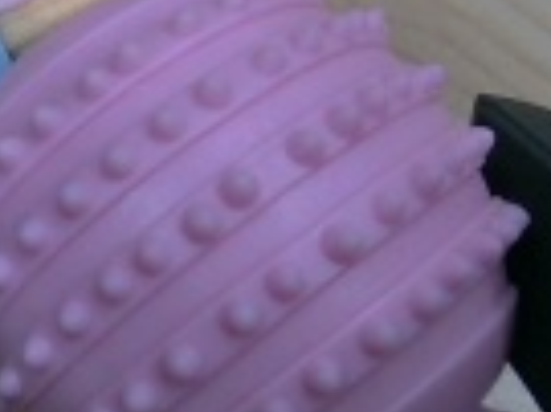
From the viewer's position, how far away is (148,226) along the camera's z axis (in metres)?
0.07

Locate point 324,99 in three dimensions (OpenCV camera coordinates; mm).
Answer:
(4, -9, 78)

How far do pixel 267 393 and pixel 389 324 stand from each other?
1.1 centimetres

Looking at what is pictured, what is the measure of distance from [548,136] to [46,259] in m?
0.05

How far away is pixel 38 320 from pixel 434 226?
0.04m

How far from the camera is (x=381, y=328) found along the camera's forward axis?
74 millimetres

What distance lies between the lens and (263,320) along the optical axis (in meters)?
0.07

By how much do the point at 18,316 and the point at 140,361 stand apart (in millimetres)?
12

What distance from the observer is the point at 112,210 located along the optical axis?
0.07m

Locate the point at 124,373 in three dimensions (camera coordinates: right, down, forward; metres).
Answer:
(-0.013, 0.014, 0.073)

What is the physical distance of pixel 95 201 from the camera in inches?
2.92

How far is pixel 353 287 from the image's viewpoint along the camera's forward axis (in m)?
0.07

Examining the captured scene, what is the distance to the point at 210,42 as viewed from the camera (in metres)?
0.08

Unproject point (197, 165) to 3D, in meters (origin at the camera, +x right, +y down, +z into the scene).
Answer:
(-0.007, -0.003, 0.074)

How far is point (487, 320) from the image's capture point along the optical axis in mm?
83

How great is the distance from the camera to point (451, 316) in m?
0.08
